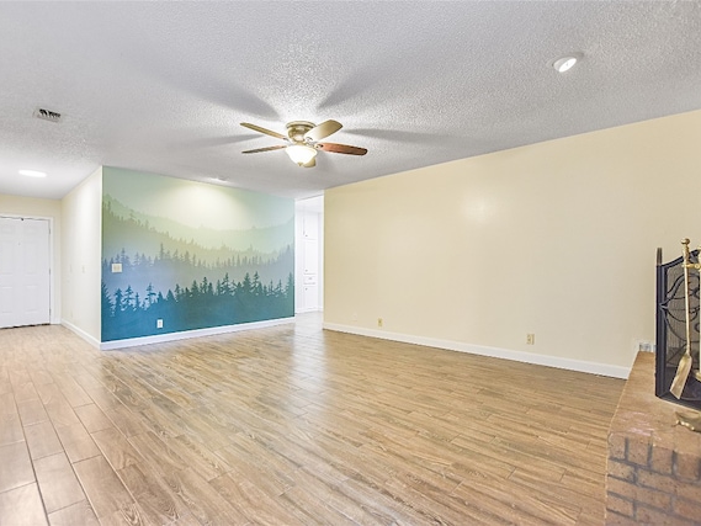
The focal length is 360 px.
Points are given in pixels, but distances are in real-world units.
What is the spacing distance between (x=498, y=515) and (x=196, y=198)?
18.3 ft

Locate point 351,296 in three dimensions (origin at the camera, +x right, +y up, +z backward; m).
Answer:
(0.01, -0.57, -6.09)

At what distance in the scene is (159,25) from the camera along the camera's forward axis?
1959mm

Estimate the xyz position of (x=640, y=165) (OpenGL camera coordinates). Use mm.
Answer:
(2790, 940, -3569)

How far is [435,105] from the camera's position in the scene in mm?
3049

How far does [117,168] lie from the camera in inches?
189

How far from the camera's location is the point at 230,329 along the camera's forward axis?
6.10m

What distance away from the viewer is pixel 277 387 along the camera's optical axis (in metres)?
3.35

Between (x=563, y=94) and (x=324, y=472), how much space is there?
324cm

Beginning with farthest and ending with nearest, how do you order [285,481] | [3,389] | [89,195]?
[89,195]
[3,389]
[285,481]

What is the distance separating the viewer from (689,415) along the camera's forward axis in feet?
5.13

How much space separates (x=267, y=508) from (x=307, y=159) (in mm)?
2751

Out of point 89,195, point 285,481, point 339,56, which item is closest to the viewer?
point 285,481

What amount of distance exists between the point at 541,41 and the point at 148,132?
346 centimetres

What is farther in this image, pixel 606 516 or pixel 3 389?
pixel 3 389

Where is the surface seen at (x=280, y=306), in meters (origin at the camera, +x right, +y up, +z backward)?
(-1.38, -0.84, -6.96)

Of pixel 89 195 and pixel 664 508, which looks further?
pixel 89 195

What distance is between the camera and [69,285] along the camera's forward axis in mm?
6266

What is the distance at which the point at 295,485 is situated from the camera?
1.87m

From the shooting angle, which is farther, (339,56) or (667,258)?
(667,258)

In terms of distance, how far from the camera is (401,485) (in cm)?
189

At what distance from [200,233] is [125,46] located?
3.84 metres

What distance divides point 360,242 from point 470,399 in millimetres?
3381
